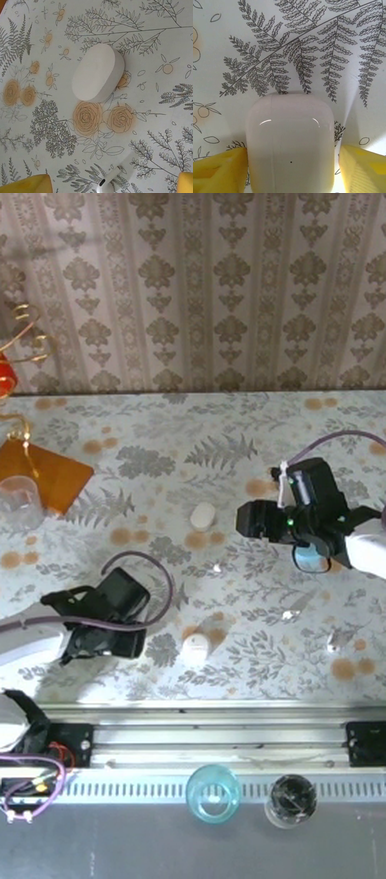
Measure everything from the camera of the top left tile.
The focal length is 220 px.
Quick one: gripper-relative move to the loose earbud @ (x=105, y=188), all three components? Measure in cm. Round it.
Left 1 cm / down 8 cm / forward 8 cm
